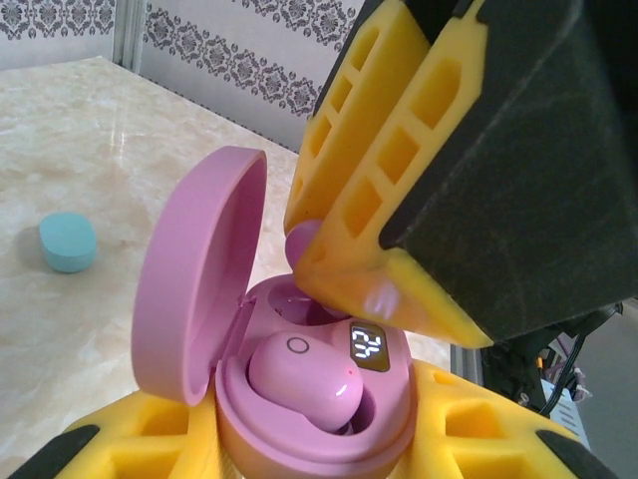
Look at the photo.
Operator: Estimate the camera's range to the closed light blue case at column 68, row 243.
a) 130 mm
b) 527 mm
c) 330 mm
d) 207 mm
Robot: c) 330 mm
Operator: does the camera sit more than 40 mm from the lit number display at column 369, row 347
a) No
b) Yes
Robot: b) Yes
Operator: How far do you reckon the lid at column 194, row 279 is from the pink charging case at column 289, row 439?
a) 65 mm
b) 30 mm
c) 301 mm
d) 139 mm
Robot: b) 30 mm
Operator: What distance is there between the spot at column 30, row 43 and the closed light blue case at column 68, row 243?
a) 454 mm
b) 859 mm
c) 3069 mm
d) 1624 mm
Robot: a) 454 mm
